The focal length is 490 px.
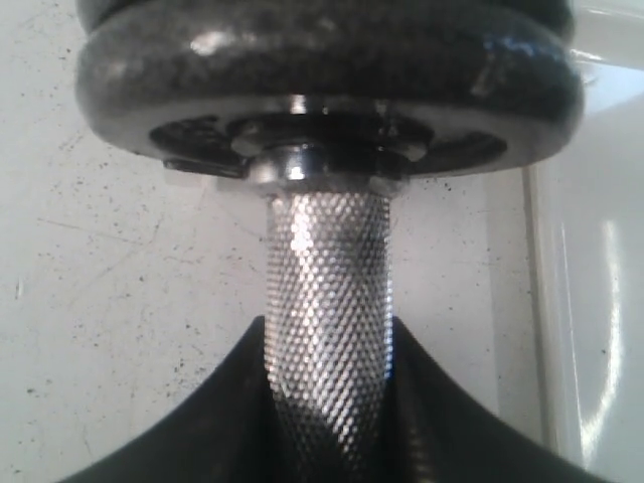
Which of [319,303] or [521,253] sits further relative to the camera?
[521,253]

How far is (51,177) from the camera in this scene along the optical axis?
11.6 cm

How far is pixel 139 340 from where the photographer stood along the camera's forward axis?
0.119 meters

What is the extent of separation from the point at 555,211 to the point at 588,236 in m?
0.015

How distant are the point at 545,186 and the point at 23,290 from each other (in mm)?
153

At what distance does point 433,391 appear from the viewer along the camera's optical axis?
76 mm

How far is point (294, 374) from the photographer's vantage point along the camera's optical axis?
8.2 centimetres

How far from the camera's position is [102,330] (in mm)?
117

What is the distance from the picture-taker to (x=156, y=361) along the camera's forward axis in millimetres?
120

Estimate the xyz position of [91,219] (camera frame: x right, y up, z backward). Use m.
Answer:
(-0.054, 0.000, -0.118)

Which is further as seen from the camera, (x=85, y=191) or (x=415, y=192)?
(x=415, y=192)

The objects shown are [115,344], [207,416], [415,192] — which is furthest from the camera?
[415,192]

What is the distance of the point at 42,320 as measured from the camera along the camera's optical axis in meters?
0.113

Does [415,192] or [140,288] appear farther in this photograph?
[415,192]

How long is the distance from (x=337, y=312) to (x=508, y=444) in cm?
3.0

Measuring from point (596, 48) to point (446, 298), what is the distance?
0.347 feet

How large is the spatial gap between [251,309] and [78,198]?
0.161 feet

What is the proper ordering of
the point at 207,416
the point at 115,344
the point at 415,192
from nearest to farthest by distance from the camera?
the point at 207,416
the point at 115,344
the point at 415,192

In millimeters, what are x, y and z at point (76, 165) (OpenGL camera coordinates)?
(-57, 13, -118)

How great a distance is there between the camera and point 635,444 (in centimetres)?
16.8

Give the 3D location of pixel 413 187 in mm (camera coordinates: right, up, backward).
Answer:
(28, 9, -149)

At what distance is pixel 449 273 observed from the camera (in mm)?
151

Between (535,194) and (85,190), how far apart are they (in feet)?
0.440
